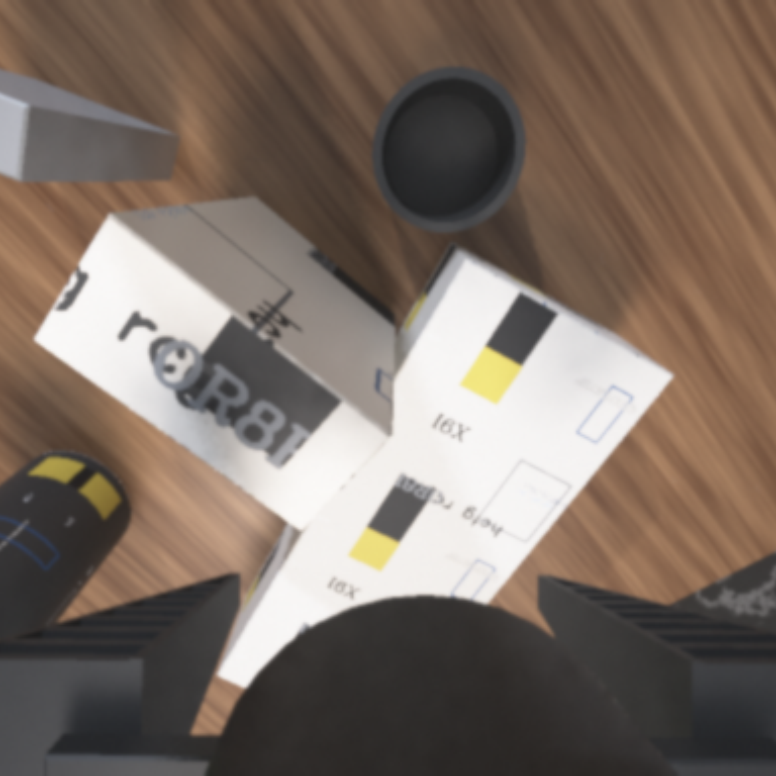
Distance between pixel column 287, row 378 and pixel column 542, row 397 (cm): 12
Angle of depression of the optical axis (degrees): 69
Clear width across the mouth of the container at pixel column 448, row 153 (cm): 5
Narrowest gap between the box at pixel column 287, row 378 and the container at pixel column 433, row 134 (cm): 4
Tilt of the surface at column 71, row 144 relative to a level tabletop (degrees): 90
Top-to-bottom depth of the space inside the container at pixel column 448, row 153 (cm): 3
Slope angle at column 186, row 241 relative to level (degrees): 90
